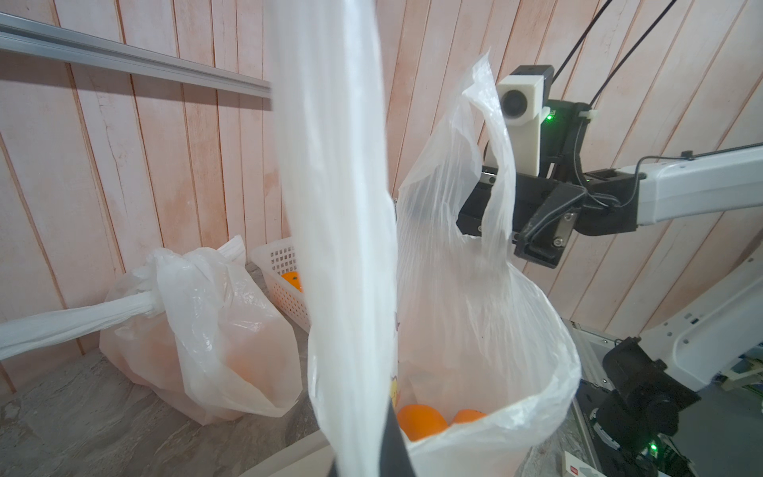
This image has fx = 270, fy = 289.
How far are the basket at column 274, row 257 and the bag at column 210, row 348 from each other?
10.9 inches
I need the width of the bag at column 210, row 348.
9.0 inches
